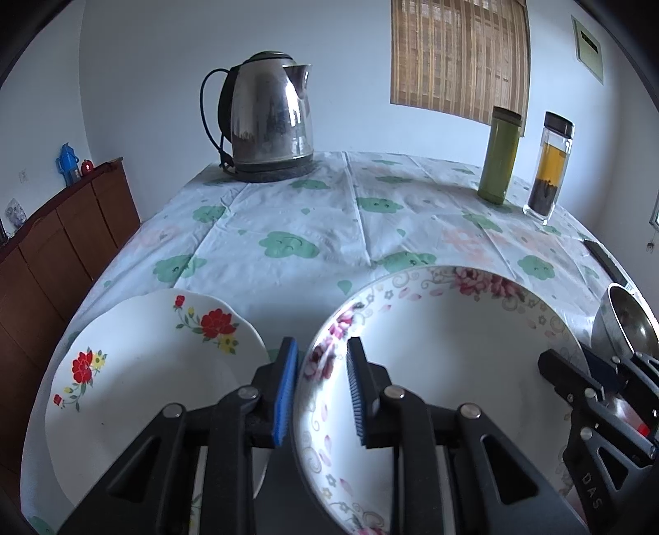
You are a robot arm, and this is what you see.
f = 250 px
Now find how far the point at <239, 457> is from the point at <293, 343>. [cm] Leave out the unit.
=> 6.6
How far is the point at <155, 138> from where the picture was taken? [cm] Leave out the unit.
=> 138.7
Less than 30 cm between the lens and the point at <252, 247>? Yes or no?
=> Yes.
